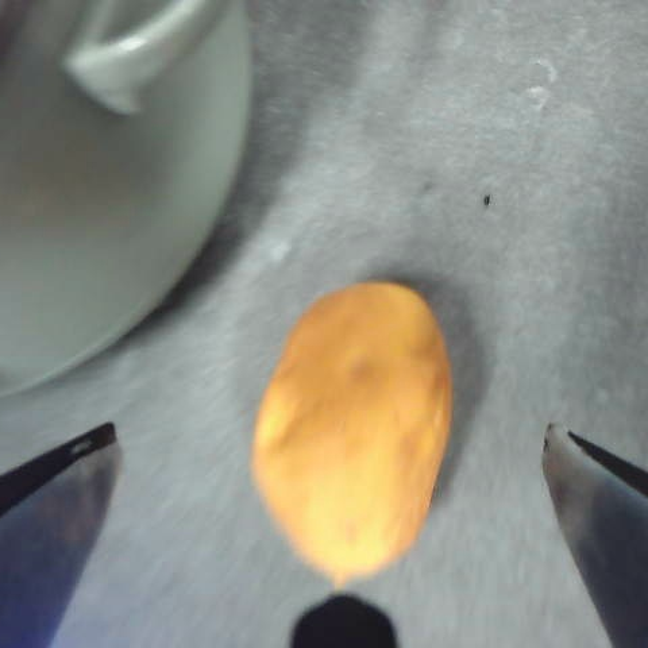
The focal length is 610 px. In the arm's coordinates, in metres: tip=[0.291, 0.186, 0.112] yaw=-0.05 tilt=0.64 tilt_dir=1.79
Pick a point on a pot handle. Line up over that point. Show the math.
Pot handle: at (112, 70)
Going straight down, the gripper lands at: (362, 447)
Gap right in the image ≈ -0.054 m
Gap up in the image ≈ 0.089 m
Image right, in the arm's axes = (cos(yaw), sin(yaw)) = (cos(-0.05), sin(-0.05)) = (0.999, -0.050)
Image up, in the arm's axes = (-sin(yaw), cos(yaw)) = (0.050, 0.999)
Move = gap right · image right + gap up · image up = -0.054 · (0.999, -0.050) + 0.089 · (0.050, 0.999) = (-0.049, 0.092) m
Goal = tip + move = (0.291, 0.186) + (-0.049, 0.092) = (0.242, 0.278) m
Length of the move = √((-0.049)² + 0.092²) = 0.104 m
Lined up before moving (within 0.02 m)? 0.104 ≥ 0.02, so no
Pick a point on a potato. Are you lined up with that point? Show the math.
Potato: at (353, 428)
Going straight down, the gripper lands at: (362, 447)
Gap right in the image ≈ -0.002 m
Gap up in the image ≈ 0.006 m
Image right, in the arm's axes = (cos(yaw), sin(yaw)) = (cos(-0.05), sin(-0.05)) = (0.999, -0.050)
Image up, in the arm's axes = (-sin(yaw), cos(yaw)) = (0.050, 0.999)
Move = gap right · image right + gap up · image up = -0.002 · (0.999, -0.050) + 0.006 · (0.050, 0.999) = (-0.002, 0.006) m
Goal = tip + move = (0.291, 0.186) + (-0.002, 0.006) = (0.289, 0.192) m
Length of the move = √((-0.002)² + 0.006²) = 0.006 m
Lined up (within 0.02 m)? 0.006 < 0.02, so yes
